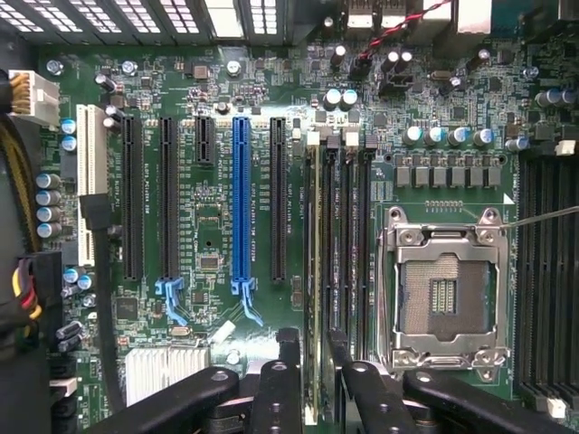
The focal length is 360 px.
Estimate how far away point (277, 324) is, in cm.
20.8
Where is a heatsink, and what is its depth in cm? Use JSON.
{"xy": [154, 368], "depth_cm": 19.9}
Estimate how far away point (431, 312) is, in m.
0.21
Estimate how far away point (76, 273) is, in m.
0.20
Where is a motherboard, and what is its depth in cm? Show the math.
Location: (288, 192)
Edges: (41, 235), (516, 229)
Span in the image = √((516 − 41)² + (235 − 229)²) = 475 px
Physical span ≈ 27.3 cm
Depth = focal length × physical span ÷ span in the image = 360 × 27.3 ÷ 475 = 20.7 cm
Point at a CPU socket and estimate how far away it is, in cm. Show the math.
Location: (447, 311)
Edges: (384, 294), (507, 294)
Span in the image = 507 − 384 = 123 px
Physical span ≈ 7.3 cm
Depth = focal length × physical span ÷ span in the image = 360 × 7.3 ÷ 123 = 21.4 cm
